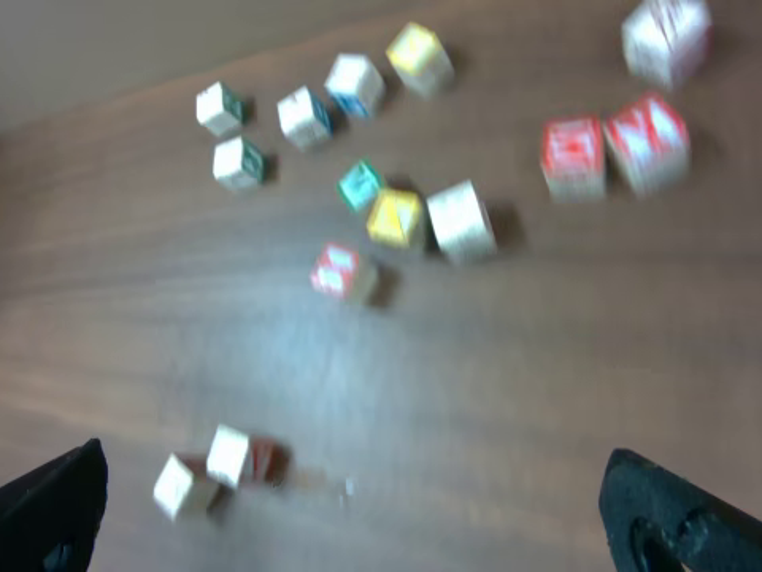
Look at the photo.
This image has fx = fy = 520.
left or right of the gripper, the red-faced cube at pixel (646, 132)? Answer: right
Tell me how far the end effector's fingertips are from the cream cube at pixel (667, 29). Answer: approximately 31.1 cm
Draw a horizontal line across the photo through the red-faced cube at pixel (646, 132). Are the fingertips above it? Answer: no
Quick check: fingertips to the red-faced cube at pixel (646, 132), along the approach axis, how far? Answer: approximately 21.0 cm
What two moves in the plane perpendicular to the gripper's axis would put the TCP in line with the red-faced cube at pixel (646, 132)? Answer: right by 15.5 cm, up by 3.2 cm
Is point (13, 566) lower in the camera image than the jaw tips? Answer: yes
